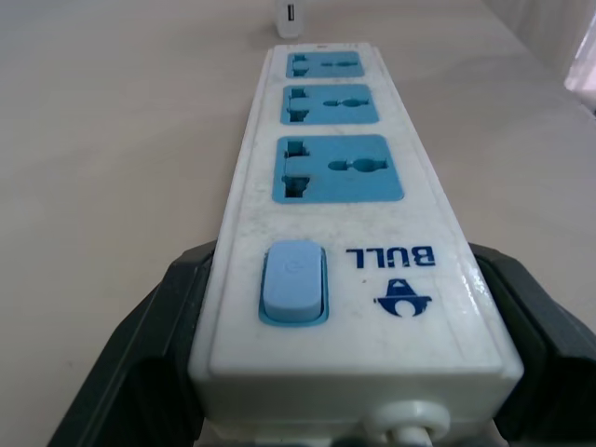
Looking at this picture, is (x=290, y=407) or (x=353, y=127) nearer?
(x=290, y=407)

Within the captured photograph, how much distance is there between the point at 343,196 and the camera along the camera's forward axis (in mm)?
87

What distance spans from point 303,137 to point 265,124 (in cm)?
1.5

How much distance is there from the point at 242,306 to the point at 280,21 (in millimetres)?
243

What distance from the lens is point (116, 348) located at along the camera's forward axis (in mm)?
60

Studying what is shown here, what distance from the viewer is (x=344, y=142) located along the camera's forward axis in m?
0.11

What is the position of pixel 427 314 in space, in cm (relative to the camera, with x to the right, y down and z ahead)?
(2.3, 1.6, 6.4)

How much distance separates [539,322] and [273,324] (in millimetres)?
44

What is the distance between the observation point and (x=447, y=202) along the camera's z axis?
0.09m

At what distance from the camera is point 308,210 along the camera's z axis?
8.2 cm

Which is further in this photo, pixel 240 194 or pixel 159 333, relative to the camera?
pixel 240 194

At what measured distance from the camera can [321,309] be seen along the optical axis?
6.4 centimetres

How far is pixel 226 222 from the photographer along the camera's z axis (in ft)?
0.27

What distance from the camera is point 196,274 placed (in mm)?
74

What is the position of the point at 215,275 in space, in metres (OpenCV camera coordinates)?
(-0.016, 0.010, 0.071)

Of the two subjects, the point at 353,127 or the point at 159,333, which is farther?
the point at 353,127

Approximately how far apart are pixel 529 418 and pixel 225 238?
6.4cm

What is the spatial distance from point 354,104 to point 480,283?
0.277ft

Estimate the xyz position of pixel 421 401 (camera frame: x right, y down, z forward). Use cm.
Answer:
(2.1, 3.0, 6.2)

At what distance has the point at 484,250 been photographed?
0.08 meters

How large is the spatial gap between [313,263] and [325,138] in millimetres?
53
